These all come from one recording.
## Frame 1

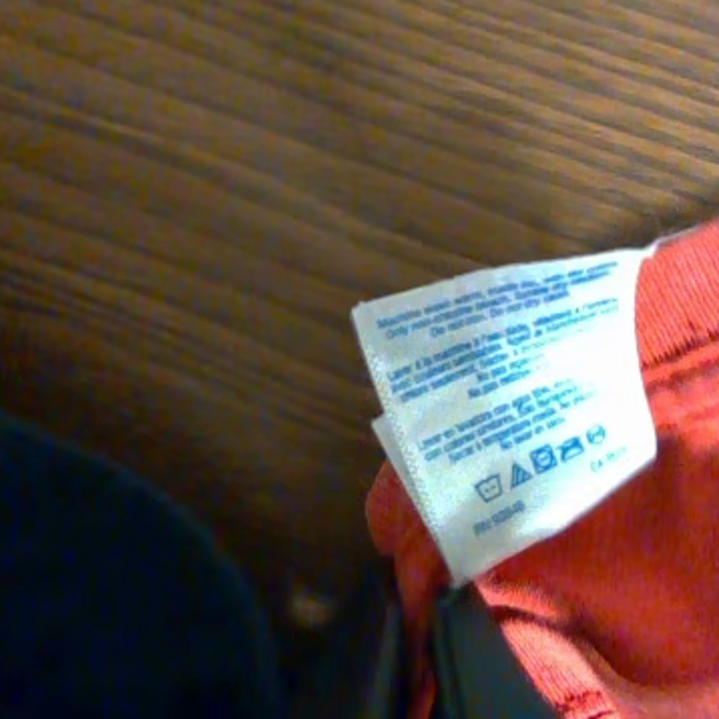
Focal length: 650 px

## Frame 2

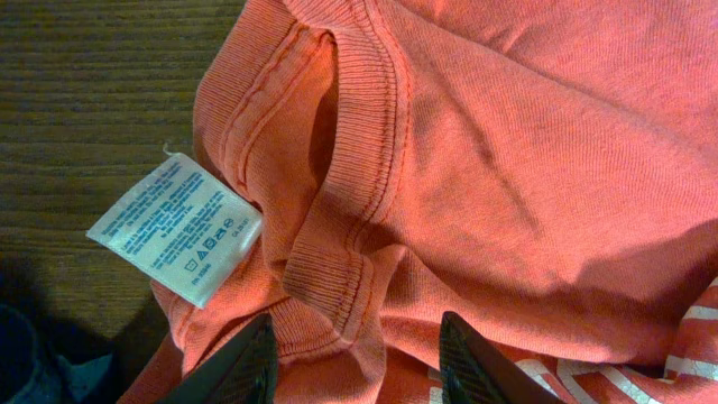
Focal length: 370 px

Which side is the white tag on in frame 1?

Right.

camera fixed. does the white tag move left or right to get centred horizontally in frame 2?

Right.

